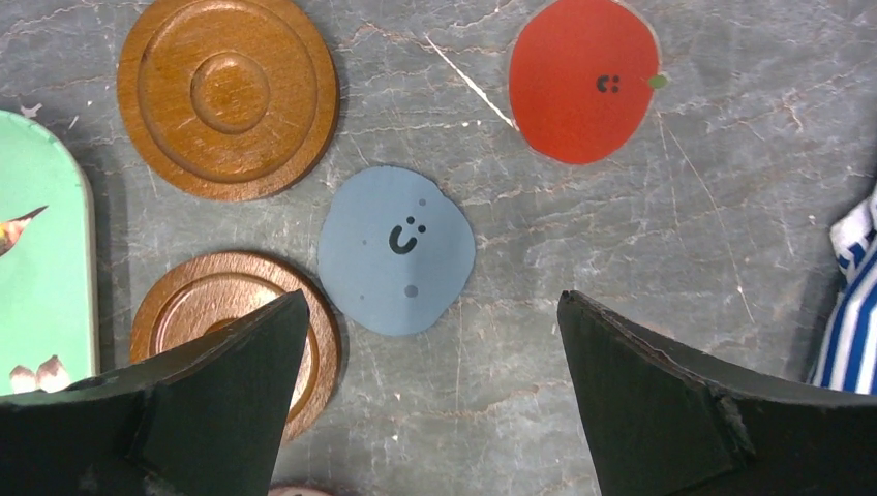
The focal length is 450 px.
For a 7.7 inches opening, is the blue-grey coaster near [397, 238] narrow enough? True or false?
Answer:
true
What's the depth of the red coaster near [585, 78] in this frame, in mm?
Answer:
232 millimeters
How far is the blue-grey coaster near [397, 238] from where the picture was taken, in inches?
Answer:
9.3 inches
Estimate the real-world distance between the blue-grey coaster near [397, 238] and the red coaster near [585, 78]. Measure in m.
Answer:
0.129 meters
